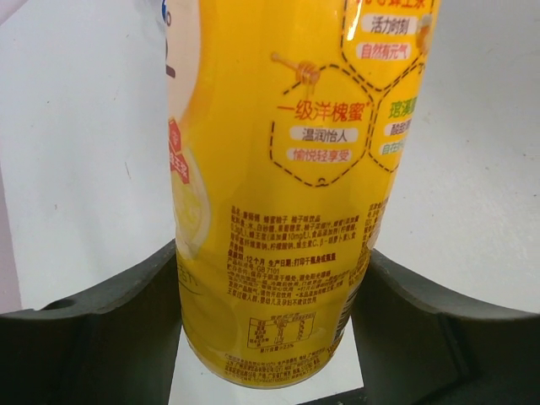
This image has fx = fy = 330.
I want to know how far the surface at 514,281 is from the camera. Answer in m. 0.26 m
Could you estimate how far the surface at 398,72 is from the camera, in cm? 7 cm
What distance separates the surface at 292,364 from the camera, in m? 0.10 m
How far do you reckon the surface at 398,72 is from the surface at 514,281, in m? 0.27 m
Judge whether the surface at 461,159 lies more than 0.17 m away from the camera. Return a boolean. true
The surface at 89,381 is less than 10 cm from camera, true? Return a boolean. true
